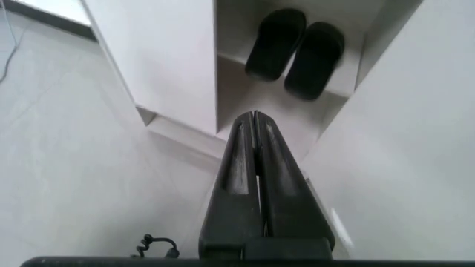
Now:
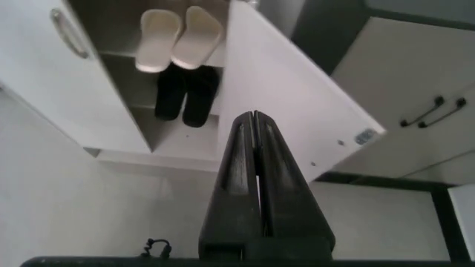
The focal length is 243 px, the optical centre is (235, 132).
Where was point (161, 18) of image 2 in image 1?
out of view
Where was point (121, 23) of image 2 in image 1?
out of view
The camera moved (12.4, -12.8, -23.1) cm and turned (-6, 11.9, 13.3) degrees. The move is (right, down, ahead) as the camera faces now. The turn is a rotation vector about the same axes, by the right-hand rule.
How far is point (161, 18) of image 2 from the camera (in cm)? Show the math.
Match in image 1: out of view, so can't triangulate
Depth ≈ 60.5 cm
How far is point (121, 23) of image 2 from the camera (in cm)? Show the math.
Match in image 1: out of view, so can't triangulate
Depth ≈ 61.3 cm
